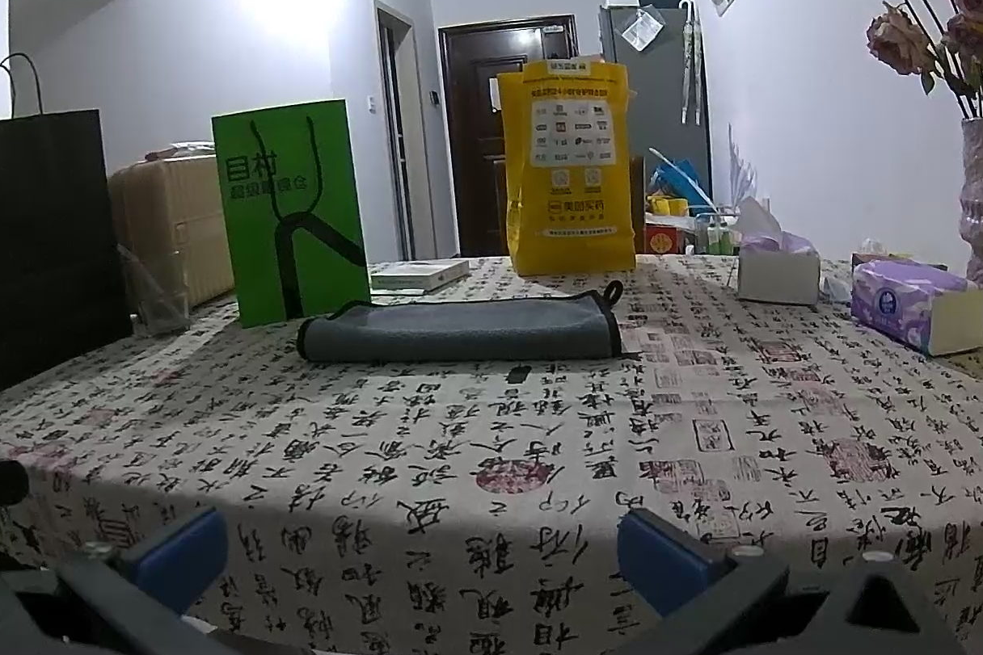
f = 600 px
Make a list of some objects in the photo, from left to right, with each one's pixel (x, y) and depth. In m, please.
1. green paper bag: [286, 173], 0.683 m
2. white book: [418, 277], 0.802 m
3. brown door: [473, 56], 4.555 m
4. yellow plastic bag: [569, 211], 0.790 m
5. dark gray folded mat: [584, 326], 0.489 m
6. gray refrigerator: [656, 72], 2.814 m
7. white tissue box: [767, 276], 0.596 m

